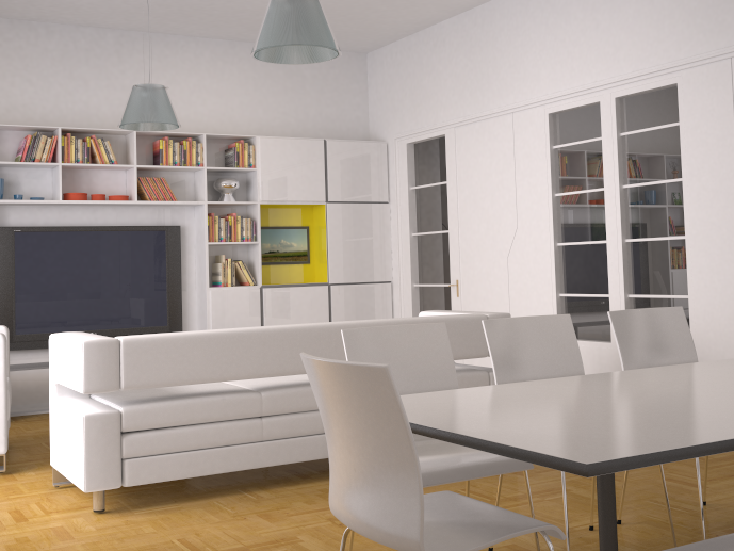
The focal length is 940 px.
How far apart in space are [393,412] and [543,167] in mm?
5763

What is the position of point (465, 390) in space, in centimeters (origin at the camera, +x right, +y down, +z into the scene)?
(34, 40, 331)

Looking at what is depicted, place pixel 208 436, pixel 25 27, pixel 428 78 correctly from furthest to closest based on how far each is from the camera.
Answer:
pixel 428 78 → pixel 25 27 → pixel 208 436

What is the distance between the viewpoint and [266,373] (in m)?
5.07

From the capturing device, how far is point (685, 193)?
6490mm

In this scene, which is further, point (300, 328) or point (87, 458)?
point (300, 328)

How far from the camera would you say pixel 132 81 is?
894 cm

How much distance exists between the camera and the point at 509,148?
8.14 metres

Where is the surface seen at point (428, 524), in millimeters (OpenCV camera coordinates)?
(166, 667, 2586)

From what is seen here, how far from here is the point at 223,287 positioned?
9005mm

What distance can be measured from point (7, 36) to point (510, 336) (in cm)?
631

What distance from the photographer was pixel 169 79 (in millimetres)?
9127

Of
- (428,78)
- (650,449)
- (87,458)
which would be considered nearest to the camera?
(650,449)

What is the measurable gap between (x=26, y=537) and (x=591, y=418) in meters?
2.83

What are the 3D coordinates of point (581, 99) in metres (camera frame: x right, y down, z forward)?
(1.68, -1.38, 7.34)

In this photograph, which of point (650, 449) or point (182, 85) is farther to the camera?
point (182, 85)

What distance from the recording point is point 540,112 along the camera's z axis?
7760 mm

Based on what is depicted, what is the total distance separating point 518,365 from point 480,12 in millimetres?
5247

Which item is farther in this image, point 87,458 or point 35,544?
point 87,458

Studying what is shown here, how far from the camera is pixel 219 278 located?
9.04 meters

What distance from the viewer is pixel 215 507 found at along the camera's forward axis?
4749 mm

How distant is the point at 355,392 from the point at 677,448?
771 mm

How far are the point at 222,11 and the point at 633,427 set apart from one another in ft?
22.3
